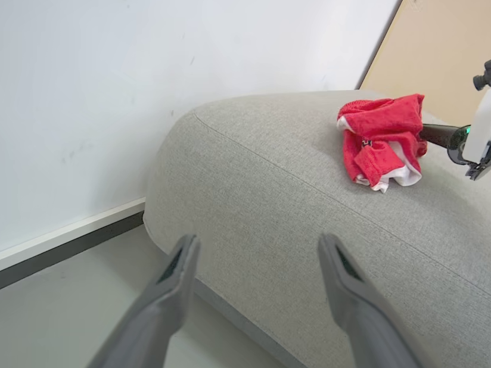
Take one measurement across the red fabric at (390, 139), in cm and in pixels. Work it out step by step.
True size ≈ 8.9 cm
Edge pixels: (343, 145), (418, 137)
Size in pixels = √((418 − 343)² + (145 − 137)²) = 75 px
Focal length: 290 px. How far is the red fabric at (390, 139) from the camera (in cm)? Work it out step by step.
Distance from the camera = focal length × true size / size in pixels = 290 × 8.9 / 75 = 34.4 cm
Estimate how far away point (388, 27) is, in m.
1.228
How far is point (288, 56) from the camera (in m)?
0.792
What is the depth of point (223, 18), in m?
0.540
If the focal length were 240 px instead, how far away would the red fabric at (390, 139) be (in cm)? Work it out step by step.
Distance from the camera = focal length × true size / size in pixels = 240 × 8.9 / 75 = 28.5 cm
